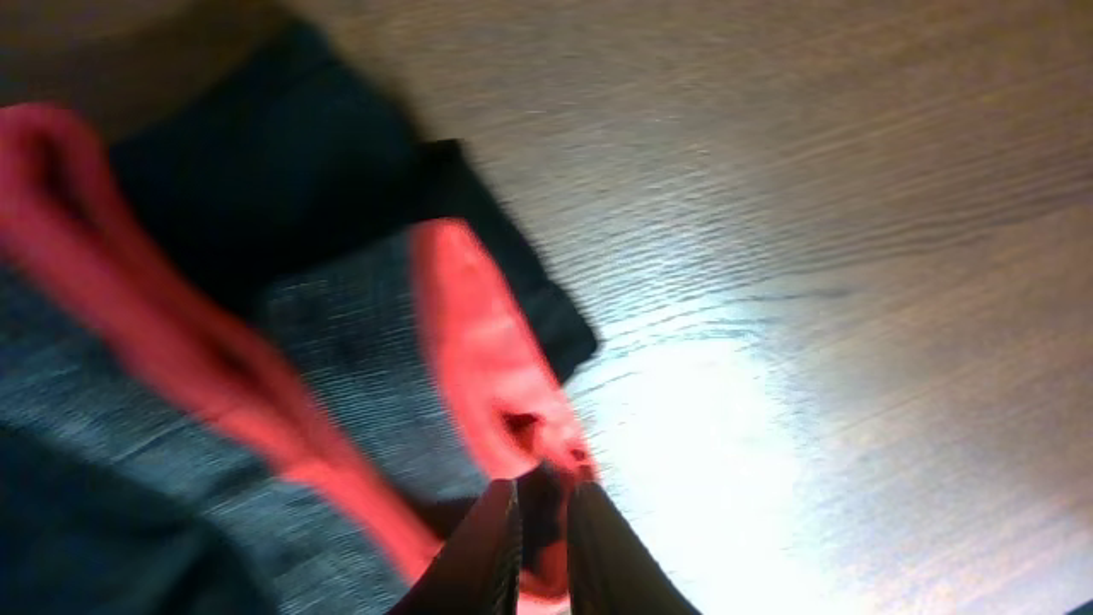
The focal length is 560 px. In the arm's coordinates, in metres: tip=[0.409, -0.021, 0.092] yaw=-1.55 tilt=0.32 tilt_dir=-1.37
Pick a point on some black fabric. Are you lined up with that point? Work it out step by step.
Black fabric: pixel (291, 169)
Going straight down, the gripper lands at: (448, 305)
Error right in the picture ≈ -0.041 m
Error up in the picture ≈ 0.046 m
Picture right, in the arm's axes = (cos(yaw), sin(yaw)) = (cos(-1.55), sin(-1.55)) = (0.021, -1.000)
Picture up, in the arm's axes = (-sin(yaw), cos(yaw)) = (1.000, 0.021)
Move = error right * picture right + error up * picture up = -0.041 * (0.021, -1.000) + 0.046 * (1.000, 0.021) = (0.045, 0.042) m
New position = tip + move = (0.409, -0.021) + (0.045, 0.042) = (0.454, 0.021) m
Distance to move = sqrt(0.045^2 + 0.042^2) = 0.062 m
Lined up (within 0.02 m)? 0.062 >= 0.02, so no
